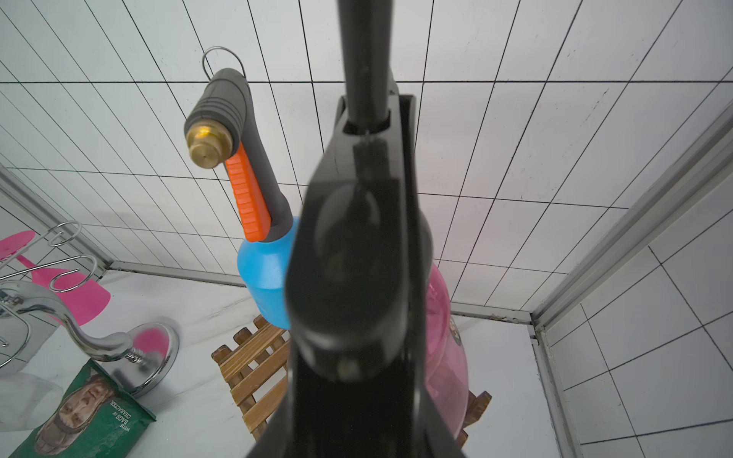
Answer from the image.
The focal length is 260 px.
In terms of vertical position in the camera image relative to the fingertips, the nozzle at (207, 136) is further up.
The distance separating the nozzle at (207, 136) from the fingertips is 12 cm.
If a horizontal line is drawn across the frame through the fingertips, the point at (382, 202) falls above it.
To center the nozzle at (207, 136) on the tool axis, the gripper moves 8 cm to the left and 7 cm up.
